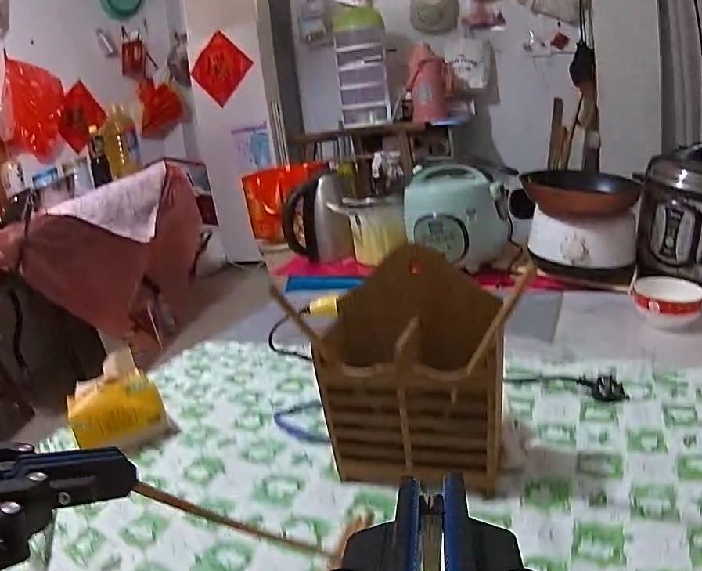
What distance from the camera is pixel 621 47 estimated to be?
5.759 feet

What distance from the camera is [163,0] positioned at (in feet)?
8.810

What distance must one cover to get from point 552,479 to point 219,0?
9.059 ft

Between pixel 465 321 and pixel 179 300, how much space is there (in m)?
2.100

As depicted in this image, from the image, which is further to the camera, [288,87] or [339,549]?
[288,87]

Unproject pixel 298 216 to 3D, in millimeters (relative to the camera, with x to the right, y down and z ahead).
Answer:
(-134, -175, 1211)

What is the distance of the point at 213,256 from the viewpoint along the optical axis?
2.934 metres

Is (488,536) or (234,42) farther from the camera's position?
(234,42)

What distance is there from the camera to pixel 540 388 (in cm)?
50.7

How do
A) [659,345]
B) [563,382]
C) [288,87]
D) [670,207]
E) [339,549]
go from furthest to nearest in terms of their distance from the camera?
[288,87]
[670,207]
[659,345]
[563,382]
[339,549]

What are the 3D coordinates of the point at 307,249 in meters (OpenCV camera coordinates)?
(-0.113, -0.094, 1.237)

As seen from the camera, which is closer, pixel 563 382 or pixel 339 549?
pixel 339 549

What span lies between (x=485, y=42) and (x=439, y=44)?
0.233 metres

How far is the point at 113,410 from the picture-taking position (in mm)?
486

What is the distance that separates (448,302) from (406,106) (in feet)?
6.601

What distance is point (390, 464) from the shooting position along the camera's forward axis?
0.387m

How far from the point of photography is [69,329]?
185.4 centimetres

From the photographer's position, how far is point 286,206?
1172 mm

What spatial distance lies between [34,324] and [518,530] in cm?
239.6

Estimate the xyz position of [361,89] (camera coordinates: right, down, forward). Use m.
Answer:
(0.019, -0.938, 2.178)

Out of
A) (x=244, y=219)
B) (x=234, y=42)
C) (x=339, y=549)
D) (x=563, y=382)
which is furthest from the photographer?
(x=244, y=219)

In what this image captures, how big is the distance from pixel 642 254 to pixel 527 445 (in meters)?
0.624

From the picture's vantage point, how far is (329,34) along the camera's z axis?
2.430m
